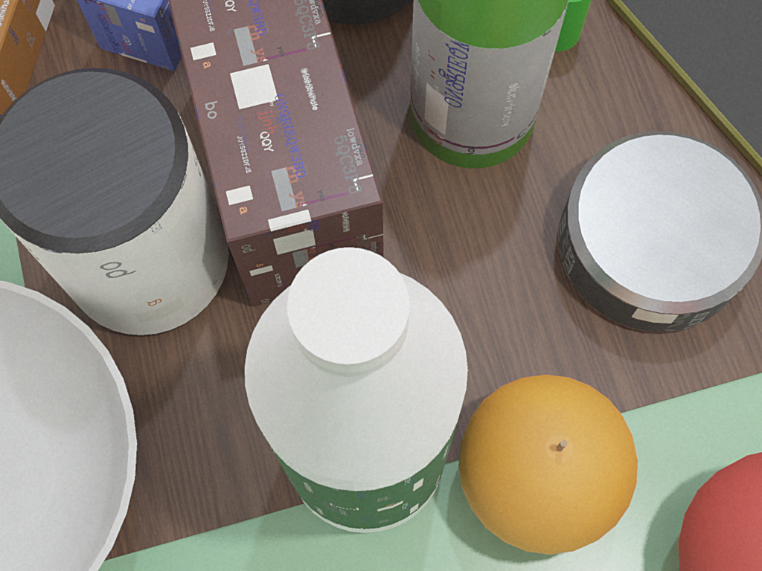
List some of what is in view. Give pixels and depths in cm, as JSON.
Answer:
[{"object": "can", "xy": [112, 199], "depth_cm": 37.1}, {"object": "bottle", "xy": [358, 389], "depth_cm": 27.7}]

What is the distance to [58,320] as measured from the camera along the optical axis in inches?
16.73

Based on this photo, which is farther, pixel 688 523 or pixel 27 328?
pixel 27 328

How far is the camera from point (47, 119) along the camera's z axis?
1.252ft

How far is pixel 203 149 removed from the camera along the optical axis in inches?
19.66

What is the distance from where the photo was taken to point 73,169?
1.230 ft

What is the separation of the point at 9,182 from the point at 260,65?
11.0 centimetres

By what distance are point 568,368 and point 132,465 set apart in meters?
0.190

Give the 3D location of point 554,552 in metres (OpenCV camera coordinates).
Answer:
(0.066, 0.102, 0.403)

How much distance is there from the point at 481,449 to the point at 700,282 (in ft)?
0.398

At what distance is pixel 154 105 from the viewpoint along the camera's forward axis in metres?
0.383

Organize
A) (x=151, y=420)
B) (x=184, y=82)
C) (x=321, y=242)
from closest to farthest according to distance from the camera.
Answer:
(x=321, y=242) < (x=151, y=420) < (x=184, y=82)

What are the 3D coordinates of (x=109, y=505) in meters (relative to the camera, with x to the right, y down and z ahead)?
(-0.108, 0.087, 0.418)

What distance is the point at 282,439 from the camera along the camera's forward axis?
0.304 meters

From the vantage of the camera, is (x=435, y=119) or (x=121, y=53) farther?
(x=121, y=53)

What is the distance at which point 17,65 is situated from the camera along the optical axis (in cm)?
49.6

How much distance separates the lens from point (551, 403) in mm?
396

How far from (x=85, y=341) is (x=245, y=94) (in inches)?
4.61
